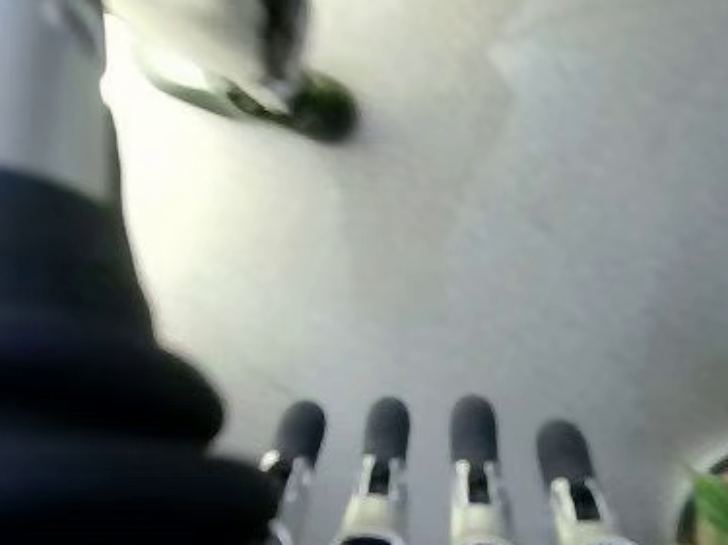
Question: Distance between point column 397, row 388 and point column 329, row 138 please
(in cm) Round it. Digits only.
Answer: 22

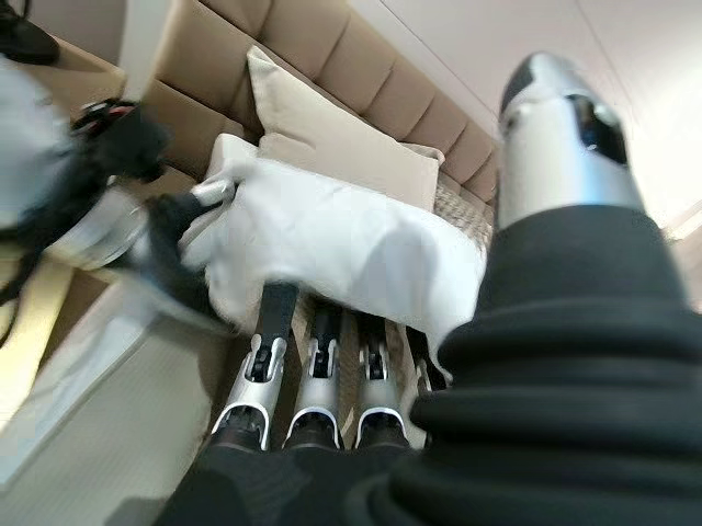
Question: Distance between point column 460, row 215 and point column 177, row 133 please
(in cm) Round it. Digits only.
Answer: 97

